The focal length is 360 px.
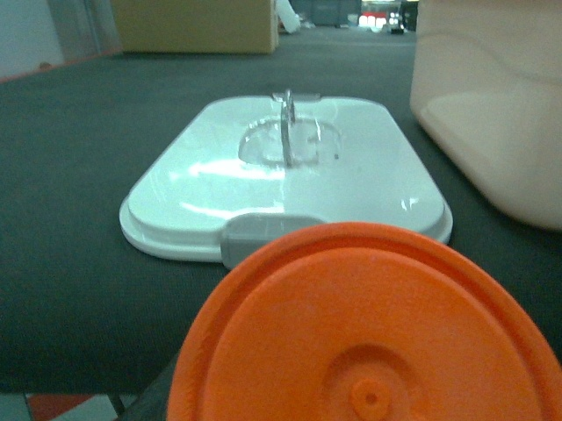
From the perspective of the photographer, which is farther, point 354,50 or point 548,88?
point 354,50

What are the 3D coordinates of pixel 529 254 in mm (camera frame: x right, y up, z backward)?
(155, -23, -224)

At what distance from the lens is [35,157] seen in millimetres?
365

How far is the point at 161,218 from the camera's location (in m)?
0.229

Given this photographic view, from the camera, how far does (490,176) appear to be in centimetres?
24.6

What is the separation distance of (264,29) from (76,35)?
528 mm

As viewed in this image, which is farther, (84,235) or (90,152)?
(90,152)

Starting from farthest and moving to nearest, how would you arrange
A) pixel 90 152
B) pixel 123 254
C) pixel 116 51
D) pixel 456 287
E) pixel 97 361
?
pixel 116 51 → pixel 90 152 → pixel 123 254 → pixel 97 361 → pixel 456 287

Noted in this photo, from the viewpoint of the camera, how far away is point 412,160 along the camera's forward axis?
0.317 meters

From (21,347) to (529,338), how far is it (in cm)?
22.8

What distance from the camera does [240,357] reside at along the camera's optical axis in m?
0.069

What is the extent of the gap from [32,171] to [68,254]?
0.161 metres

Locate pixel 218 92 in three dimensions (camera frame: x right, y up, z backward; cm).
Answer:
(-12.1, 22.1, -61.8)

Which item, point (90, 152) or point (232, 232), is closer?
point (232, 232)

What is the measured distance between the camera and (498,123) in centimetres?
23.1

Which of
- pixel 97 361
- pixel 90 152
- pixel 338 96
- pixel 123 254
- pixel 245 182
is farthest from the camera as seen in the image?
pixel 338 96

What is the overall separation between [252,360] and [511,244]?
226 mm

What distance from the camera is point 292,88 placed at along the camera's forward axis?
63.8 centimetres

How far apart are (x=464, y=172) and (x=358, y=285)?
0.894 feet

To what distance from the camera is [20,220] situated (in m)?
0.260

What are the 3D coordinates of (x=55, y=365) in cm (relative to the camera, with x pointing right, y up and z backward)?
(-12.3, -7.9, -18.7)

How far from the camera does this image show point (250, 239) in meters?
0.209

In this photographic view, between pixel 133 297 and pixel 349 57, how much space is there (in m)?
0.962
